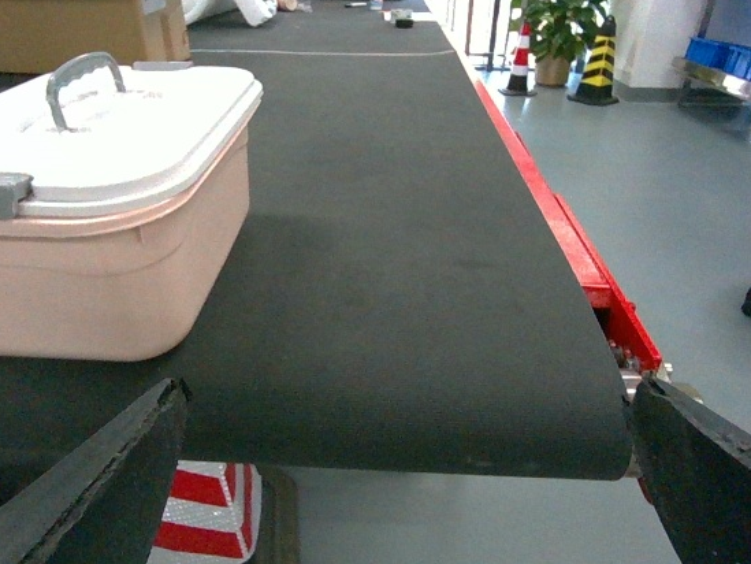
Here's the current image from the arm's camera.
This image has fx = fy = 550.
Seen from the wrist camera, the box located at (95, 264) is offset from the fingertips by 182 millimeters left.
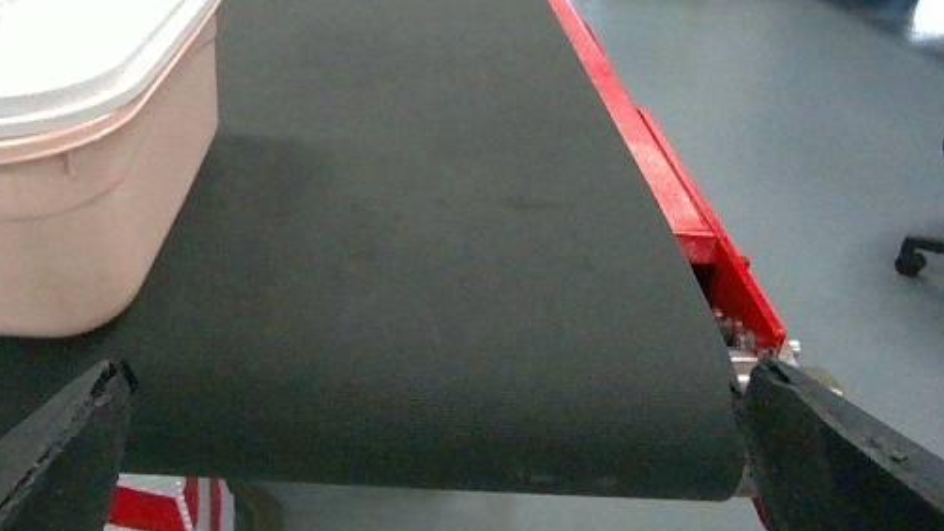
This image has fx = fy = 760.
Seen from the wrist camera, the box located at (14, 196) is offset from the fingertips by 177 millimeters left.
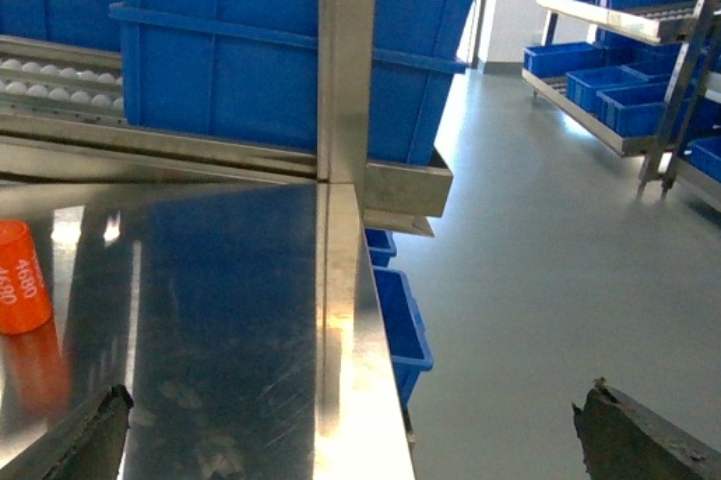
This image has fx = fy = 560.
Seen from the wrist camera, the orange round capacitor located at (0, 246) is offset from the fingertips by 241 millimeters left.
